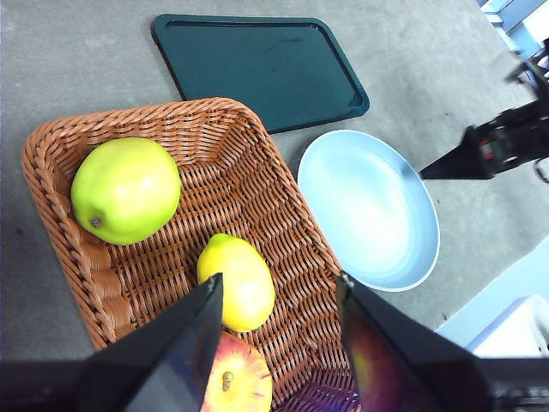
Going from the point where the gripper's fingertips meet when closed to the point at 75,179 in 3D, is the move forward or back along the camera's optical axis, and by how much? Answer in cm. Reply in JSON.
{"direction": "forward", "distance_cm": 13.7}

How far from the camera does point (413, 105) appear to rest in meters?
0.628

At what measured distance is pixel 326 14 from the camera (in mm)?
619

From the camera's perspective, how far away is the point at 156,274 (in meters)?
0.321

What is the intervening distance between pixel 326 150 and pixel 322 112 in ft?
0.226

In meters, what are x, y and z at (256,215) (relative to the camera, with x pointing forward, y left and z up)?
(0.378, 0.023, -0.008)

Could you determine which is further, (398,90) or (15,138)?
(398,90)

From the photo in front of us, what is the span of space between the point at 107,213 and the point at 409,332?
0.230 metres

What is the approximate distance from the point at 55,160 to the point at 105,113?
51 mm

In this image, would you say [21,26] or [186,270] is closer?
[186,270]

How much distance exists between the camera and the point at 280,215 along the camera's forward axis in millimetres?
363

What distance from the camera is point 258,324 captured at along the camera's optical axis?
0.304 metres

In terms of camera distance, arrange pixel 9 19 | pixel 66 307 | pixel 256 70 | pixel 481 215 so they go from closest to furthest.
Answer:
pixel 66 307, pixel 9 19, pixel 256 70, pixel 481 215

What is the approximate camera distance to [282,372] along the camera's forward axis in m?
0.339

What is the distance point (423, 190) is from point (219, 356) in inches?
14.01

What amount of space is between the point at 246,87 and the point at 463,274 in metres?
0.368

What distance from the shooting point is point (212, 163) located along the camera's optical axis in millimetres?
394

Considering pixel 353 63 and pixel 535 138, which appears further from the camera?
pixel 353 63

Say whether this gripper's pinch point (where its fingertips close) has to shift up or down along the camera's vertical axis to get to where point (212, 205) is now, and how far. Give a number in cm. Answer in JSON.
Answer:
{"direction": "up", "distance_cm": 2.8}

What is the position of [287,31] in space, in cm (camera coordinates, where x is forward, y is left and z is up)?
(55.0, -1.0, 24.6)

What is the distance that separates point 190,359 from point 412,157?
20.91 inches

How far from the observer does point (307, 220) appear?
0.350 metres

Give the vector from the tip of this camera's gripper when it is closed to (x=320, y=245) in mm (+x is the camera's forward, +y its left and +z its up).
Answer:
(212, -35, -8)

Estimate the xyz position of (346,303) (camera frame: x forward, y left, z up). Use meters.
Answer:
(0.117, -0.020, -0.029)

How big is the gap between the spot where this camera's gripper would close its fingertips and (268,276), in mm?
180

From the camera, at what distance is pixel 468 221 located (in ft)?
1.866

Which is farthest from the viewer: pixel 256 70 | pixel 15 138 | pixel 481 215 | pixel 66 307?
pixel 481 215
